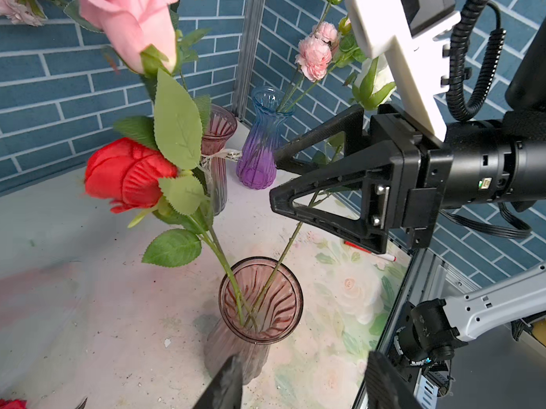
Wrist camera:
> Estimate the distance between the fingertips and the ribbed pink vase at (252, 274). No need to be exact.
~24 cm
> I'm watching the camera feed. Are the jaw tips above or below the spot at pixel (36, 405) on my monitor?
Above
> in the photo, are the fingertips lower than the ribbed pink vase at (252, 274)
Yes
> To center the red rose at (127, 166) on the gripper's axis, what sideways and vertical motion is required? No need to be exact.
Left: 12 cm, up: 3 cm
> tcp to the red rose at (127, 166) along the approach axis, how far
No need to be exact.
~11 cm
